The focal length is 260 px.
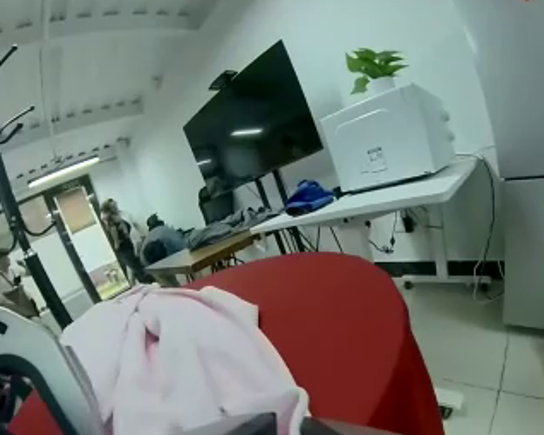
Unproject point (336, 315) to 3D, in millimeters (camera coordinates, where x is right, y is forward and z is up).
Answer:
(67, 249, -100)

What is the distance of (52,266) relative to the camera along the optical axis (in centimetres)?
398.6

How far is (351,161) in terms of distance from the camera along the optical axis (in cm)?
77.6

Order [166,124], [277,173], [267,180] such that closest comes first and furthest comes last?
1. [277,173]
2. [267,180]
3. [166,124]

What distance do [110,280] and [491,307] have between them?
226.13 inches

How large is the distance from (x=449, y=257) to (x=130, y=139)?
5.130 metres

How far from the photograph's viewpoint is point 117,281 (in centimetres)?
474.0

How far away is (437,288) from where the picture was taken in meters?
1.371

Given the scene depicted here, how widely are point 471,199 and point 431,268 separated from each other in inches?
20.43

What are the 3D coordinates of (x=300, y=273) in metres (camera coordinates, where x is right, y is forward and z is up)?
(0.046, 0.417, -0.090)

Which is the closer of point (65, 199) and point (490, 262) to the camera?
point (490, 262)

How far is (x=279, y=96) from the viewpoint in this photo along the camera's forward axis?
5.170ft

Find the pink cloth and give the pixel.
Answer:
[180,360]

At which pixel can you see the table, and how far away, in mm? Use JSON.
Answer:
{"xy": [336, 326], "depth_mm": 232}

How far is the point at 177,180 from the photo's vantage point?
3.779m

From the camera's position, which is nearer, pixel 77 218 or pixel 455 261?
pixel 455 261

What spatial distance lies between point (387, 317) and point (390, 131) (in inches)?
23.62

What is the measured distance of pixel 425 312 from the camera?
1.207 metres

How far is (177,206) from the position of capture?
4051 mm
